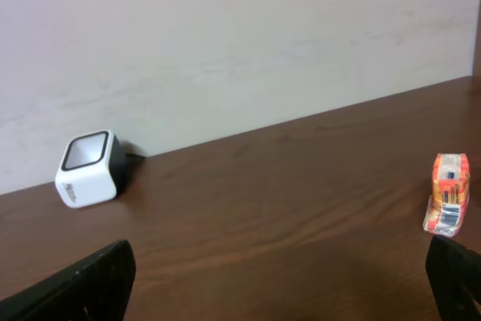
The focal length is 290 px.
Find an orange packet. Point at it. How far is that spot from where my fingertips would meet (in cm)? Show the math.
Where the fingertips would meet: at (275, 265), depth ~ 9.5 cm
Orange packet: at (448, 193), depth ~ 26.9 cm
Forward = object depth - fingertip depth = 26.9 - 9.5 = 17.4 cm
Right of the fingertips ~ 16.1 cm
Down from the fingertips ~ -0.2 cm
Total distance = sqrt(forward**2 + right**2 + down**2) = sqrt(17.4**2 + 16.1**2 + (-0.2)**2) = 23.7 cm
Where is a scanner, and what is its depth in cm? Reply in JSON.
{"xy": [87, 169], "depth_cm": 45.9}
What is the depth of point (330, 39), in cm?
56.9
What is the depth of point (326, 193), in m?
0.40
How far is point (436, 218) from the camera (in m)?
0.29
